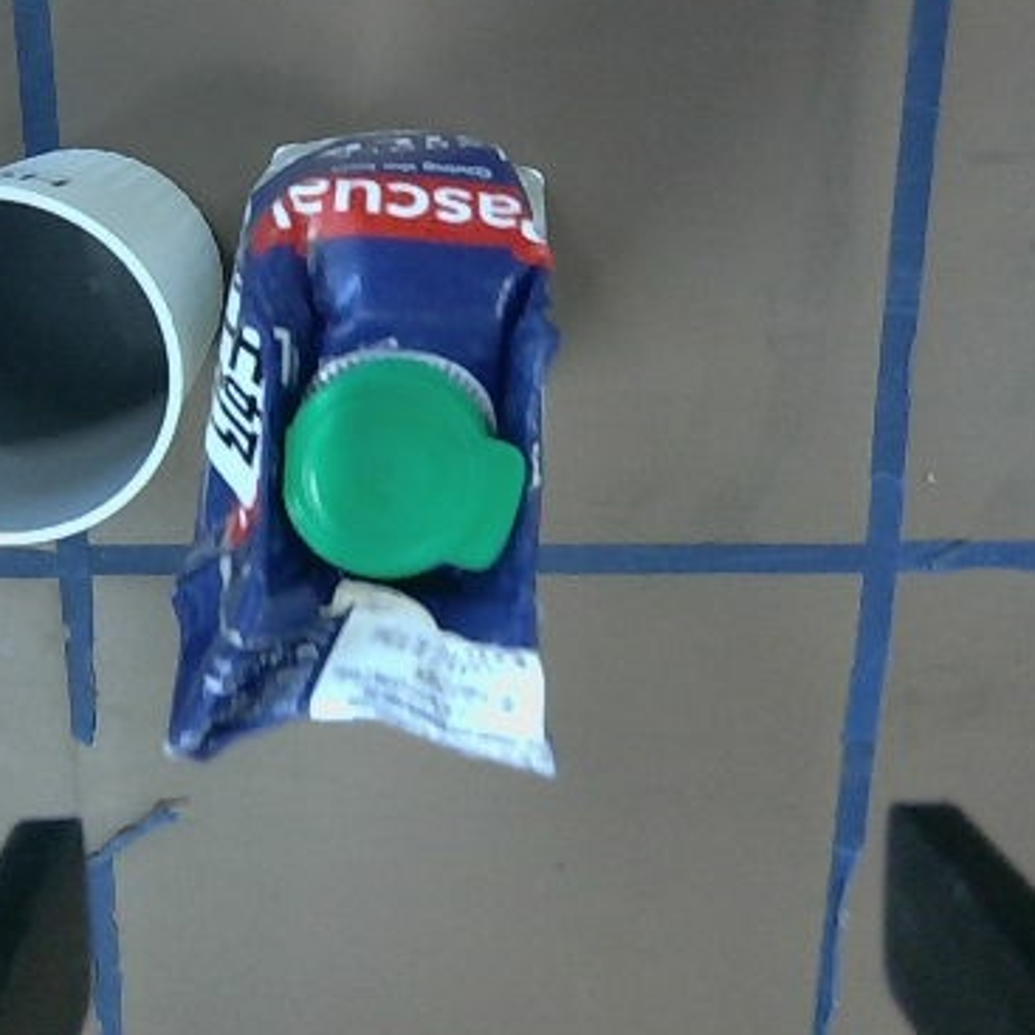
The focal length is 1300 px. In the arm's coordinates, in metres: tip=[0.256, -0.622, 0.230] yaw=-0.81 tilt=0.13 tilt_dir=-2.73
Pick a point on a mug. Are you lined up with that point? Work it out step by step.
Mug: at (9, 331)
Spot straight below the gripper: (475, 741)
Error right in the picture: about -0.129 m
Error up in the picture: about 0.022 m
Picture right, in the arm's axes = (cos(yaw), sin(yaw)) = (cos(-0.81), sin(-0.81)) = (0.689, -0.724)
Picture up, in the arm's axes = (-sin(yaw), cos(yaw)) = (0.724, 0.689)
Move = error right * picture right + error up * picture up = -0.129 * (0.689, -0.724) + 0.022 * (0.724, 0.689) = (-0.073, 0.109) m
New position = tip + move = (0.256, -0.622) + (-0.073, 0.109) = (0.183, -0.513) m
Length of the move = sqrt((-0.073)^2 + 0.109^2) = 0.131 m
Lined up (within 0.02 m)? 0.131 >= 0.02, so no
